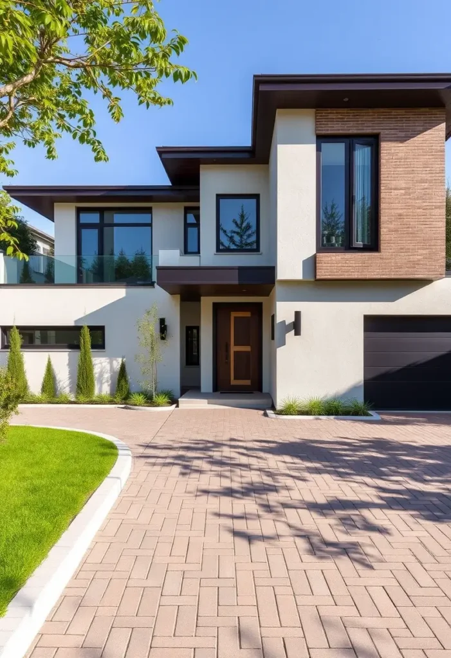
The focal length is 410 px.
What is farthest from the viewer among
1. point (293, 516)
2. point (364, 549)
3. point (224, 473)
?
point (224, 473)

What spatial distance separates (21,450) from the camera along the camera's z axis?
6.11 m

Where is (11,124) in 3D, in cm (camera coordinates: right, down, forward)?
(-389, -373, 737)

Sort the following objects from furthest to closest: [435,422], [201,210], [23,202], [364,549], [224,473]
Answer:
[23,202]
[201,210]
[435,422]
[224,473]
[364,549]

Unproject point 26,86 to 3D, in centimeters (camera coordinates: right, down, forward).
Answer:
(-329, -402, 671)

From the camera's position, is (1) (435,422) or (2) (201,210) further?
(2) (201,210)

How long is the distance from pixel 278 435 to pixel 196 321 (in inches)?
318

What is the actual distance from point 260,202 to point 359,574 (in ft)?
34.3

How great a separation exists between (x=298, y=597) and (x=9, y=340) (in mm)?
11662

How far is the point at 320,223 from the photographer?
9781mm

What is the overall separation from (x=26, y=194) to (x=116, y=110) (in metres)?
7.87

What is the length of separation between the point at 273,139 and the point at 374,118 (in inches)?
95.2

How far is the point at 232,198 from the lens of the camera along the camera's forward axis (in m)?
12.1

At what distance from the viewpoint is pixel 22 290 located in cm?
1238

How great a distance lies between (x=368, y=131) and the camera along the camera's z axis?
9492mm

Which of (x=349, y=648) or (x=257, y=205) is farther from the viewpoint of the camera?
(x=257, y=205)

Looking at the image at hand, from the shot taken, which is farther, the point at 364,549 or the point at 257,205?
the point at 257,205

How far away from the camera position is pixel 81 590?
302 centimetres

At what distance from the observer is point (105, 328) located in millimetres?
12328

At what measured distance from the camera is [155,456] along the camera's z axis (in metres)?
6.45

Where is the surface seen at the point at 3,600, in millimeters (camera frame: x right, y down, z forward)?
(-1408, 1725, 2570)

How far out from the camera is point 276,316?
10031 millimetres

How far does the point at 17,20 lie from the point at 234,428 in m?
7.27
